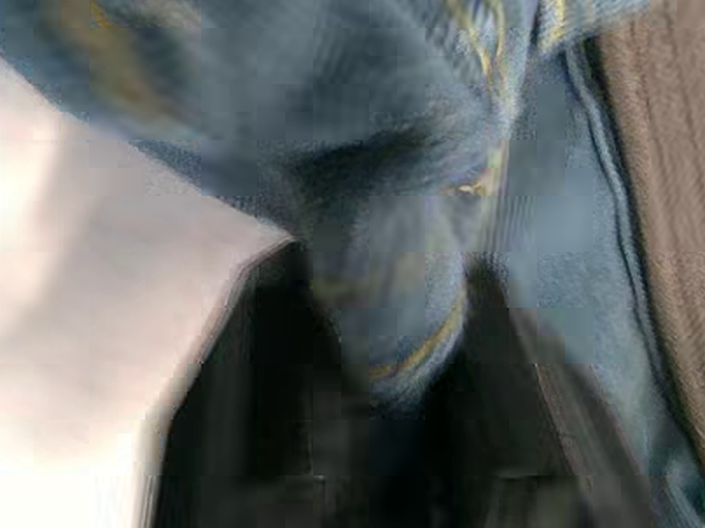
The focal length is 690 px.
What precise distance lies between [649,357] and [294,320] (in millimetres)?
84

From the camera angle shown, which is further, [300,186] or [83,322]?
[83,322]

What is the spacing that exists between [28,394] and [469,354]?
0.07 m

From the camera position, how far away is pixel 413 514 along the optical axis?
0.229 feet

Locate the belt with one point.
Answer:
(681, 187)

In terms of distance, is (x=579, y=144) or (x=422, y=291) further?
(x=579, y=144)

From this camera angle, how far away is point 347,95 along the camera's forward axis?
2.34 inches

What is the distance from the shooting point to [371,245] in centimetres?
6.1

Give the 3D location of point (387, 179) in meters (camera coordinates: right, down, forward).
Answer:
(0.003, -0.008, 0.062)

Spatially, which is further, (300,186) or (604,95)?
(604,95)

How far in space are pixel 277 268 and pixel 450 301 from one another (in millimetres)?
17

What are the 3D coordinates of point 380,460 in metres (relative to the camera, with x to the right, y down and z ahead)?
(0.003, 0.019, 0.068)

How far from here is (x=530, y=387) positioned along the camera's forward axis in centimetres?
6.5

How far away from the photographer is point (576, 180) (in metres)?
0.11

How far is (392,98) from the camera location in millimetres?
60

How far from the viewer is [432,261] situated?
0.206 feet

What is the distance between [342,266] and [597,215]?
0.226ft

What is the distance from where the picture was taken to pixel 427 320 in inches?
2.51
